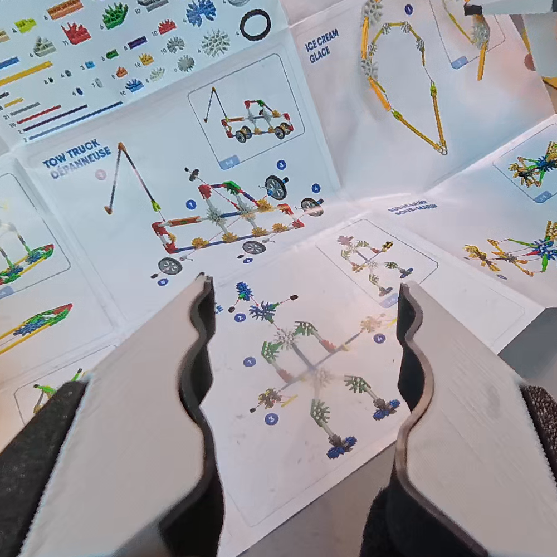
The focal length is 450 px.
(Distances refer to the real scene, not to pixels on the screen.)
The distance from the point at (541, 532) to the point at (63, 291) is 0.29 metres.
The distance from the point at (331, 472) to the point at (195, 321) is 0.12 metres.
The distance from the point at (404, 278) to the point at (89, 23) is 0.23 metres.
